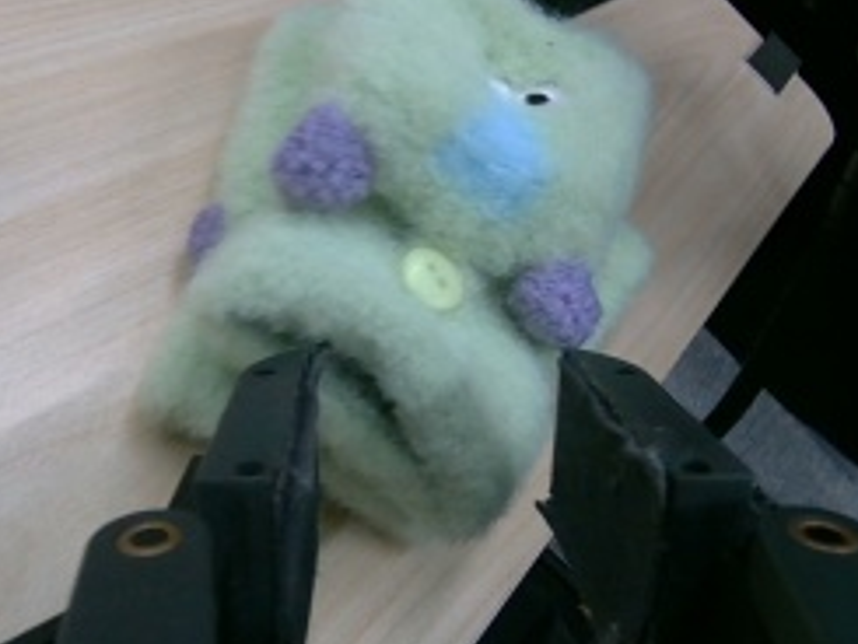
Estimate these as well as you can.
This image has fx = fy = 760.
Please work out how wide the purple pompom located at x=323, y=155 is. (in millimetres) 16
